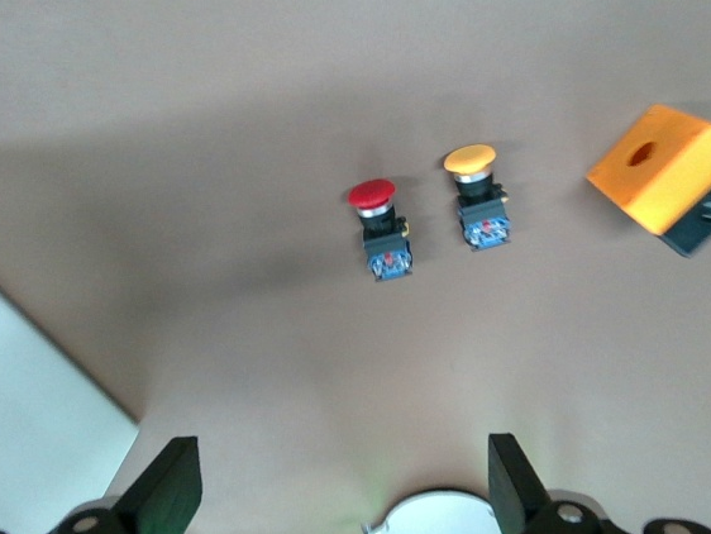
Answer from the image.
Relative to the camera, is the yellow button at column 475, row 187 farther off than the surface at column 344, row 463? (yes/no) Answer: No
